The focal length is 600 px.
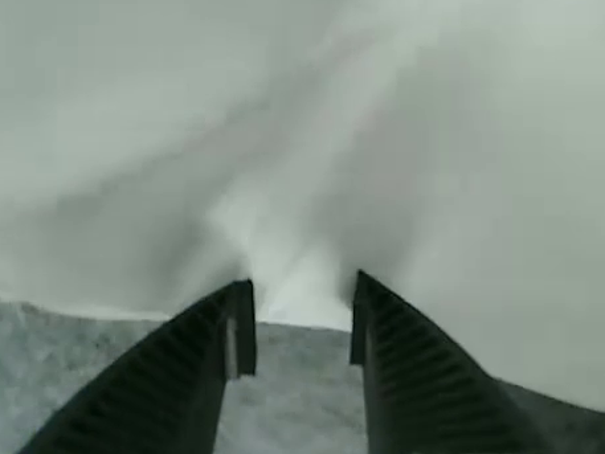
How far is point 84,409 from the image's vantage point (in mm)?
92

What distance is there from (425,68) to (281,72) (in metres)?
0.03

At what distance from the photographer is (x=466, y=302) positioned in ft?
0.44

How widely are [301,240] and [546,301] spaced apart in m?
0.06

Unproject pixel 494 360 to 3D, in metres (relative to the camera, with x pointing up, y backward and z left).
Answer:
(-0.031, -0.141, -0.044)

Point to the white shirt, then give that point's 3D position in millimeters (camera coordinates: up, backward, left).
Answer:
(303, 76), at (28, -108, 0)

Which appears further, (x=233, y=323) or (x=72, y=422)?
(x=233, y=323)

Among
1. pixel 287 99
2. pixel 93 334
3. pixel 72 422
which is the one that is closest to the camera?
pixel 72 422

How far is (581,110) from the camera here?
11.4cm

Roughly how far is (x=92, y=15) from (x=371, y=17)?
48 millimetres

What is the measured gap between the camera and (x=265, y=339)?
135mm

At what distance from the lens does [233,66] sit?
0.349 feet

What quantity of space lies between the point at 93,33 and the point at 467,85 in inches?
2.68

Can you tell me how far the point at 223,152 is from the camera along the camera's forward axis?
0.374ft

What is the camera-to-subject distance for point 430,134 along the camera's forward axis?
0.376 ft

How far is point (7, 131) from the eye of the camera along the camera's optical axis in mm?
109

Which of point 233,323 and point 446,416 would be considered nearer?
point 446,416

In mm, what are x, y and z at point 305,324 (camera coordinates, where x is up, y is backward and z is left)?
(-22, -134, -1)
